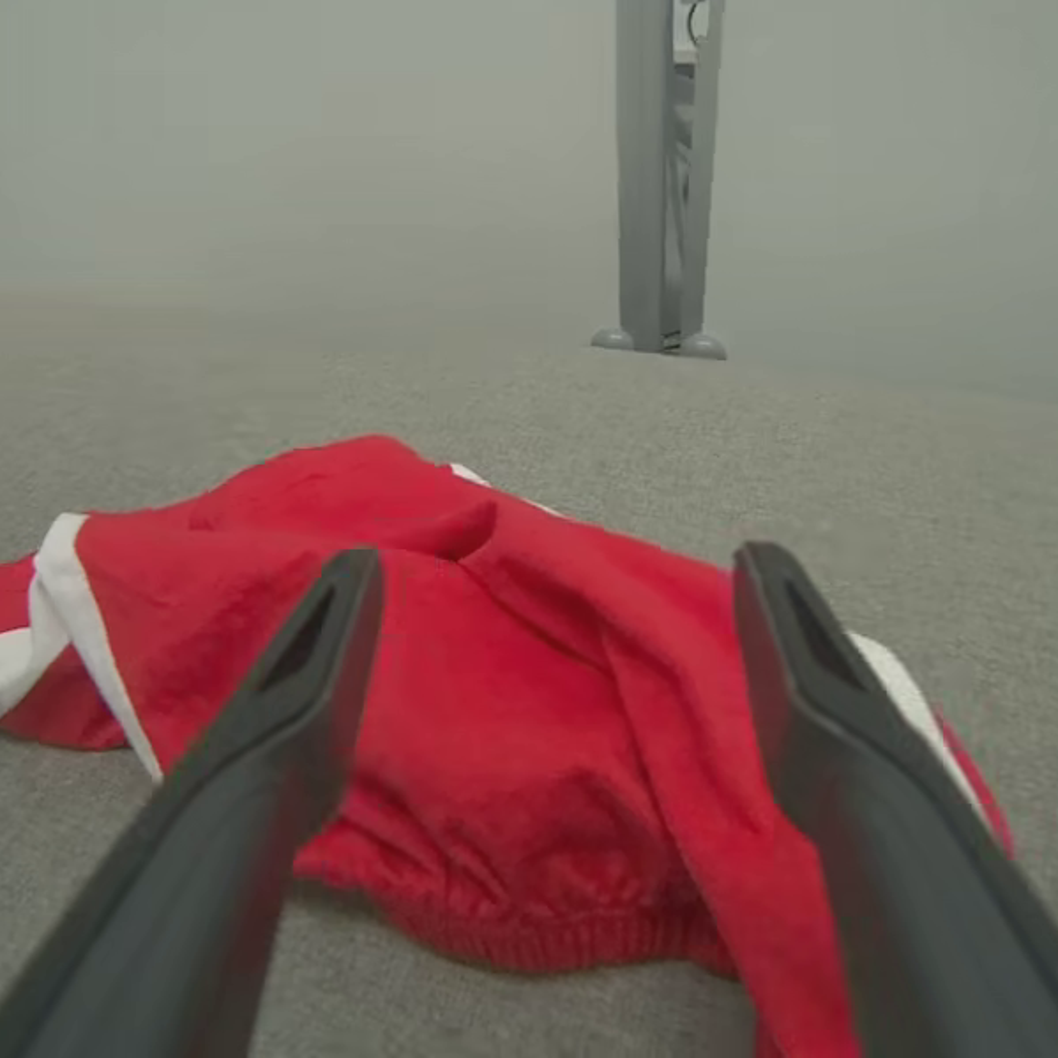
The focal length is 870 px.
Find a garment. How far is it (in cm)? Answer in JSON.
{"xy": [559, 831], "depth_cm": 16.9}
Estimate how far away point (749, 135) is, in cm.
64.4
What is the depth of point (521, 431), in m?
0.374
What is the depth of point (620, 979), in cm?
18.8
